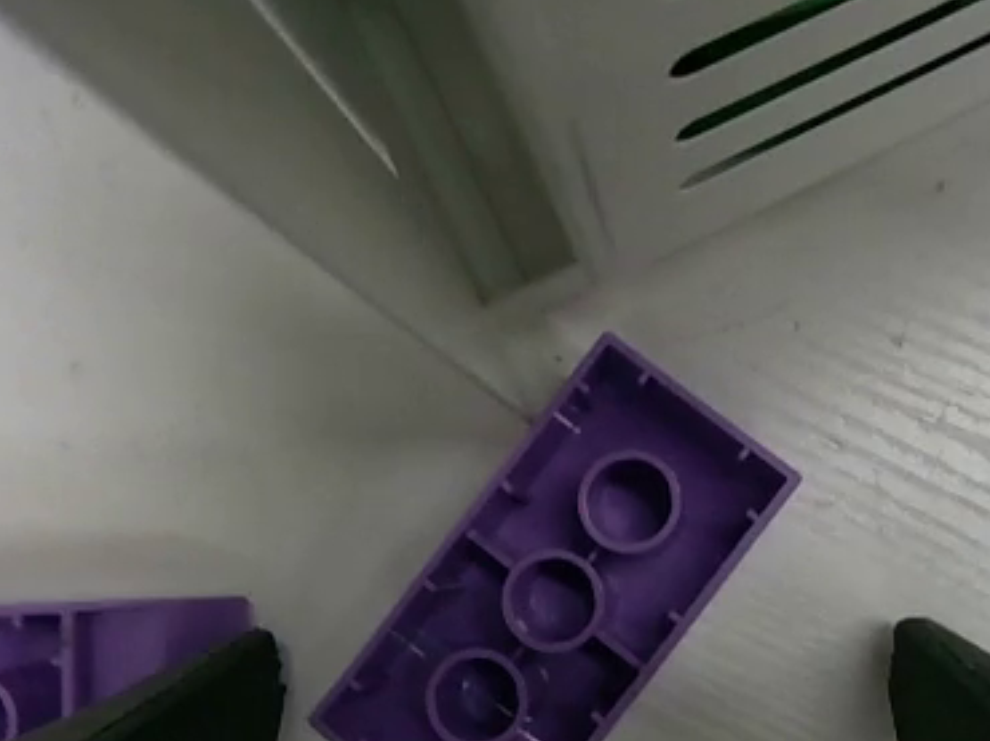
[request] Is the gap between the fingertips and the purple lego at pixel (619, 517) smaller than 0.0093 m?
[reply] No.
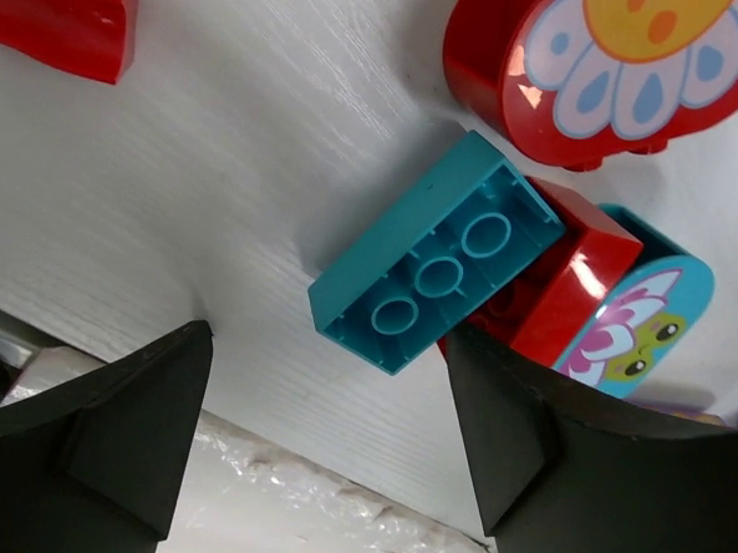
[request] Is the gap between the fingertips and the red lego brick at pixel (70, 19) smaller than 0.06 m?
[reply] No.
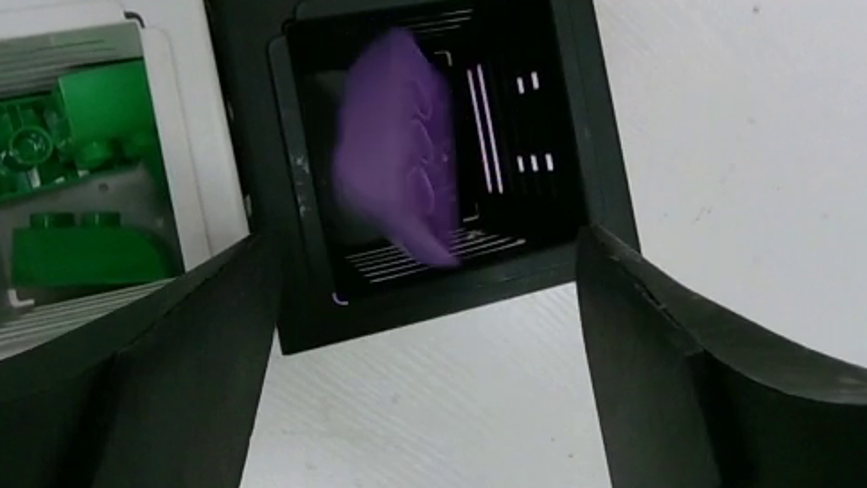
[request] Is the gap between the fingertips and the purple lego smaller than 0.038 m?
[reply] No.
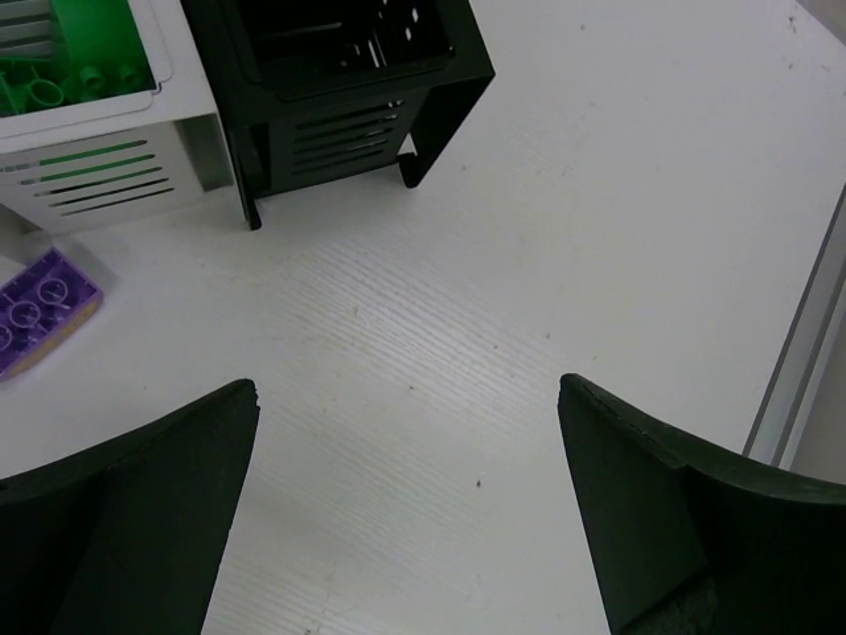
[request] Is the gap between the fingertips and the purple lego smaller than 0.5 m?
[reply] Yes.
